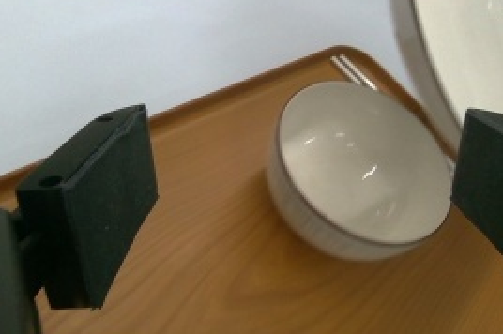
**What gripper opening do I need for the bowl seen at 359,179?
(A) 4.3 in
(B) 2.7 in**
(A) 4.3 in

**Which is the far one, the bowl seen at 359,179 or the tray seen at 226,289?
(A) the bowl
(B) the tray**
(A) the bowl

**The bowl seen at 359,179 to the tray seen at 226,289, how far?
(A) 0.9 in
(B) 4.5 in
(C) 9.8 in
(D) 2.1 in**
(B) 4.5 in

